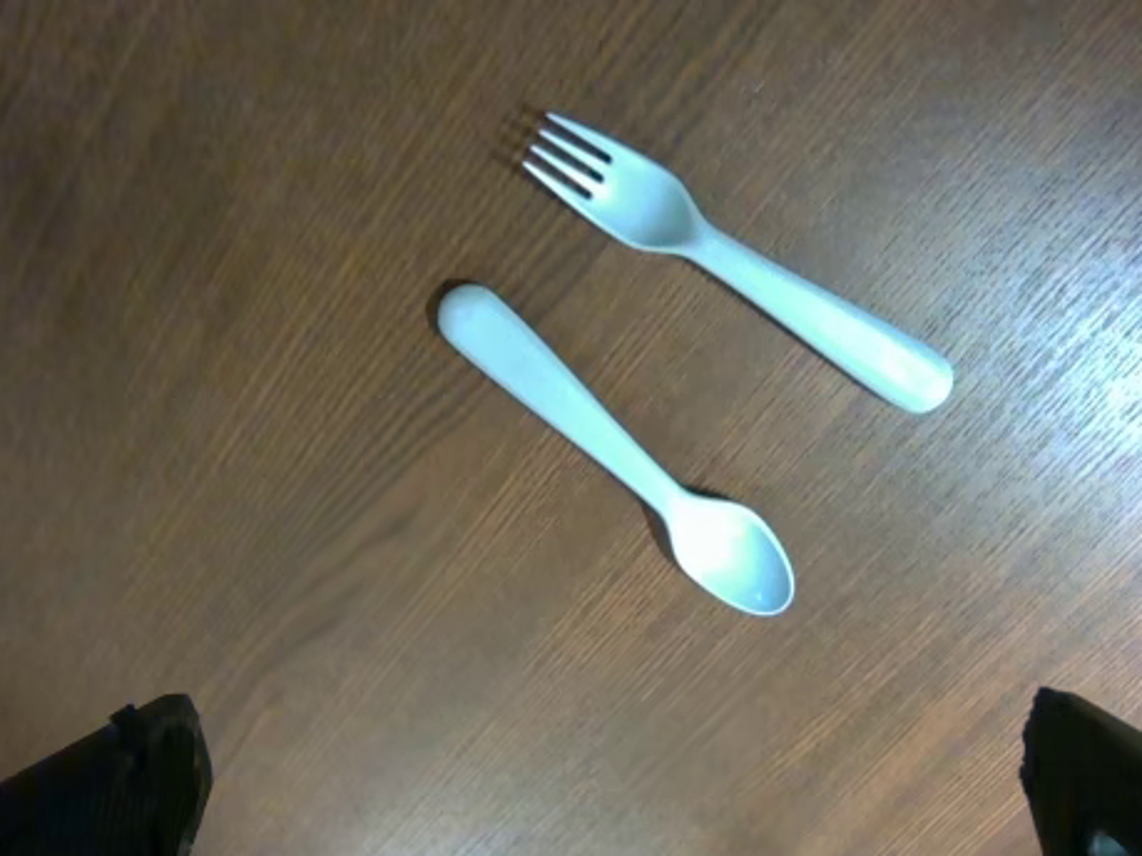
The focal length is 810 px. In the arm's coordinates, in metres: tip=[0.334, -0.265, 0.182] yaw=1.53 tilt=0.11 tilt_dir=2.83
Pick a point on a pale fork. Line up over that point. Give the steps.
Pale fork: at (615, 185)
Going straight down, the gripper lands at: (582, 368)
Error right in the image ≈ 0.010 m
Error up in the image ≈ 0.059 m
Image right, in the arm's axes = (cos(yaw), sin(yaw)) = (cos(1.53), sin(1.53)) = (0.041, 0.999)
Image up, in the arm's axes = (-sin(yaw), cos(yaw)) = (-0.999, 0.041)
Move = error right × image right + error up × image up = 0.010 × (0.041, 0.999) + 0.059 × (-0.999, 0.041) = (-0.059, 0.012) m
Goal = tip + move = (0.334, -0.265) + (-0.059, 0.012) = (0.275, -0.253) m
Distance to move = √((-0.059)² + 0.012²) = 0.060 m
Already lined up (within 0.02 m)? 0.060 ≥ 0.02, so no
